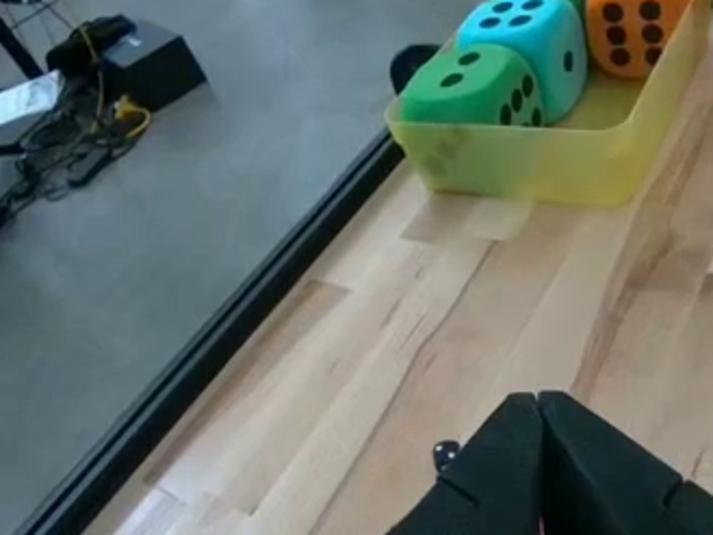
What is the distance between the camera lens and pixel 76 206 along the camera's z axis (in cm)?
282.8

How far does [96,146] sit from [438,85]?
2809 mm

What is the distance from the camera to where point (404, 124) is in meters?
0.49

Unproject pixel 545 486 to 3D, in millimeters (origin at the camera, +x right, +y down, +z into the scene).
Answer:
(24, 28, 85)

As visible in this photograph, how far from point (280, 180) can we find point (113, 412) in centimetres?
93.9

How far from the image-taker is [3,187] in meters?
3.01

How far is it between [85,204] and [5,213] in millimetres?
314

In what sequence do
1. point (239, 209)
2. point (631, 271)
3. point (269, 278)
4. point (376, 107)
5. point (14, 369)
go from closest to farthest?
point (631, 271), point (269, 278), point (14, 369), point (239, 209), point (376, 107)

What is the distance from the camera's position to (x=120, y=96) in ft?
10.51

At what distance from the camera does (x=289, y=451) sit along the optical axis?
1.345 feet

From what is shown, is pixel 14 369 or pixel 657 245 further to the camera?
pixel 14 369

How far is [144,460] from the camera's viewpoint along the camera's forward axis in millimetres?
449

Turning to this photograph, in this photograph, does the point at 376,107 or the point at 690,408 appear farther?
the point at 376,107

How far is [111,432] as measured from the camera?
1.488ft

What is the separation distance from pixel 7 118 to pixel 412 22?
1753 millimetres

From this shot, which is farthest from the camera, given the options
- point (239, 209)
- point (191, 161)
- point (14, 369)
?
point (191, 161)

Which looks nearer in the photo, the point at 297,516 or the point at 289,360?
the point at 297,516

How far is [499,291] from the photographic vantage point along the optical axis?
439 mm

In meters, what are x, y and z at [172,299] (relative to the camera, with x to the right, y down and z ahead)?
(-0.524, 0.097, 2.160)

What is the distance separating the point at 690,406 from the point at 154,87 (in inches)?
122.95

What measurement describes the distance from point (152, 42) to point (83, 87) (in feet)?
1.28

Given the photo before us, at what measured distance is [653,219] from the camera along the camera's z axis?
431mm

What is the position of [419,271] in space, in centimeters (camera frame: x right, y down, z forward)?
(4.4, 0.3, 48.0)
